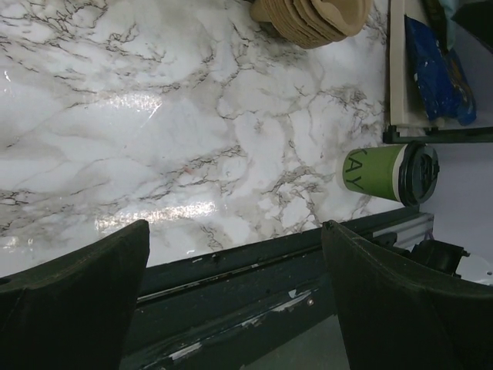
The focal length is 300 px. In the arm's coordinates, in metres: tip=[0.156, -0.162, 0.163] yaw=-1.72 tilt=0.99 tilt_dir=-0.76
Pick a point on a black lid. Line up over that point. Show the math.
Black lid: pixel (420, 169)
Going straight down, the gripper lands at: (127, 194)
Gap right in the picture ≈ 0.339 m
Gap up in the picture ≈ 0.013 m
Picture right, in the arm's axes = (cos(yaw), sin(yaw)) = (cos(-1.72), sin(-1.72)) = (-0.149, -0.989)
Picture up, in the arm's axes = (-sin(yaw), cos(yaw)) = (0.989, -0.149)
Move = gap right × picture right + gap up × picture up = 0.339 × (-0.149, -0.989) + 0.013 × (0.989, -0.149) = (-0.038, -0.337) m
Goal = tip + move = (0.156, -0.162) + (-0.038, -0.337) = (0.118, -0.499) m
Distance to move = √((-0.038)² + (-0.337)²) = 0.339 m
Lined up before the move (within 0.02 m)? 0.339 ≥ 0.02, so no
